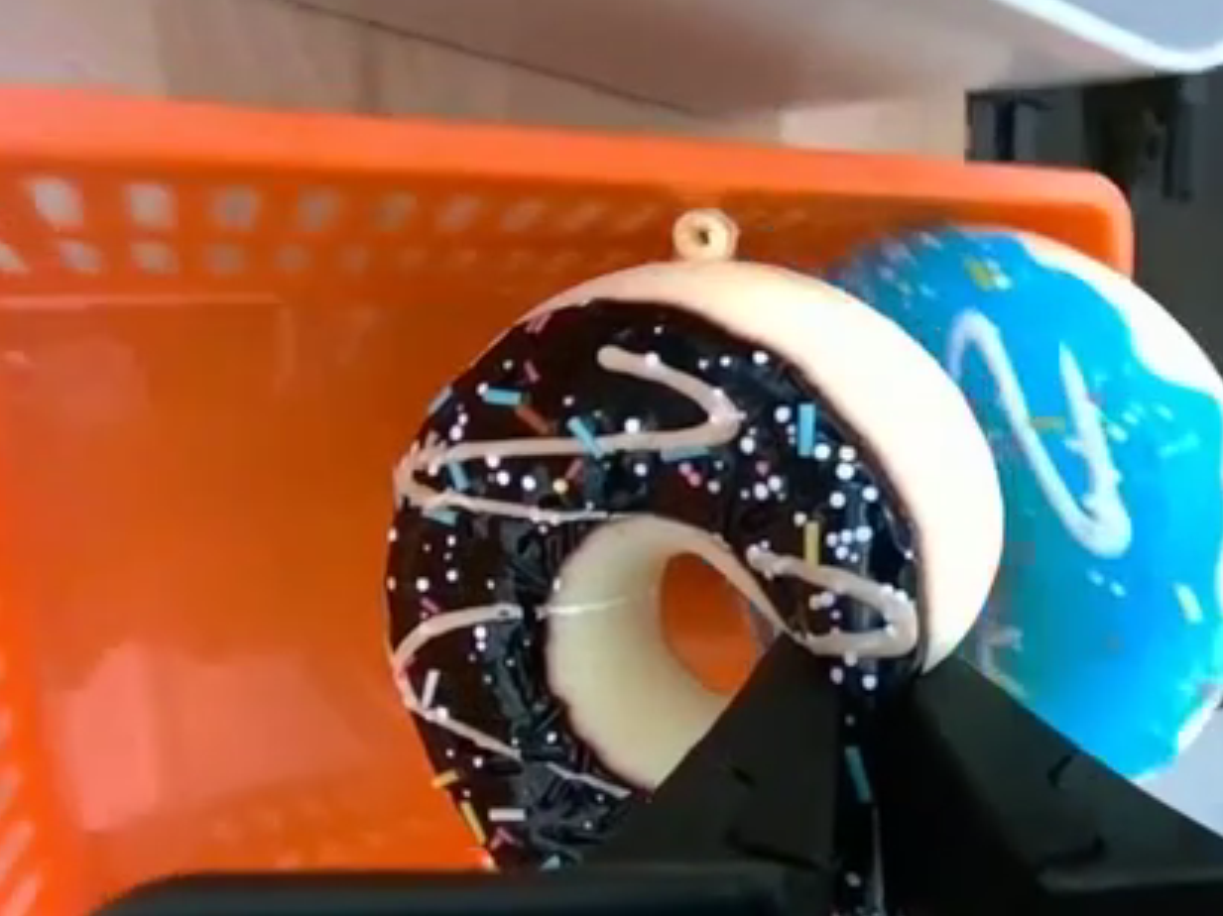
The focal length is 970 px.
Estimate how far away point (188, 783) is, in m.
0.133
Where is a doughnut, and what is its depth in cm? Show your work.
Location: (1117, 634)
Opposite edges: (995, 230), (1179, 749)
Apparent span = √((1179 − 995)² + (749 − 230)²) = 551 px
Physical span ≈ 6.5 cm
Depth = focal length × physical span ÷ apparent span = 970 × 6.5 ÷ 551 = 11.4 cm
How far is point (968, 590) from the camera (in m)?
0.096
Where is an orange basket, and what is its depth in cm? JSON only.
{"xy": [150, 301], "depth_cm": 12.2}
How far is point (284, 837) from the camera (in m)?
0.141
